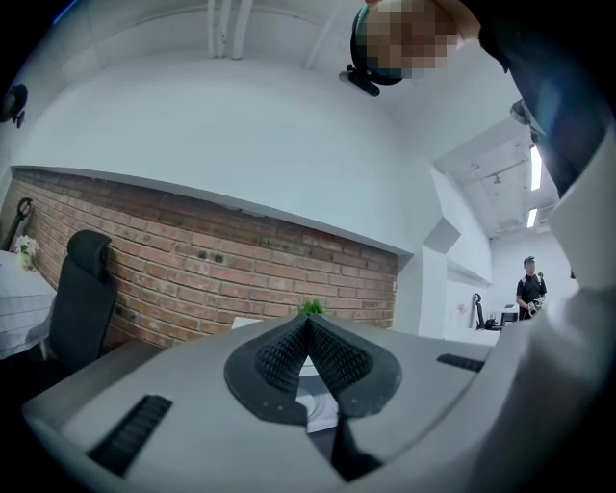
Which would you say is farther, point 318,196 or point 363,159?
point 363,159

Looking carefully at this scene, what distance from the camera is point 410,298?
2.522 ft

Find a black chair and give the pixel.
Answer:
(83, 288)

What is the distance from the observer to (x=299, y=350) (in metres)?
0.09

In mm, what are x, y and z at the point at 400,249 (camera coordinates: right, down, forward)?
(566, 31, 794)

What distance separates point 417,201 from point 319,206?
75.1cm

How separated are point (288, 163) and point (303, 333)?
0.68 meters

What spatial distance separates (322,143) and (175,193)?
0.78 meters

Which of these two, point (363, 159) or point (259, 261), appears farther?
point (363, 159)

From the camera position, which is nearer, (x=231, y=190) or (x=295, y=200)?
(x=231, y=190)

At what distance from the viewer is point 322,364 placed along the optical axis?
0.08m

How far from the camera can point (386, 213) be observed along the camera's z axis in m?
0.79

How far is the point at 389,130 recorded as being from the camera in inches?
44.14

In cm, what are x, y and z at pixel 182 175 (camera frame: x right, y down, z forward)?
(-48.9, -27.1, 43.2)

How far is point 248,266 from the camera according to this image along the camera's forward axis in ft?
1.94

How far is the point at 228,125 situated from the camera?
0.54m

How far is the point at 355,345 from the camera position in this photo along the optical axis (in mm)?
65

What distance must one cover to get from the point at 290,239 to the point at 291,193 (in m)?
0.21
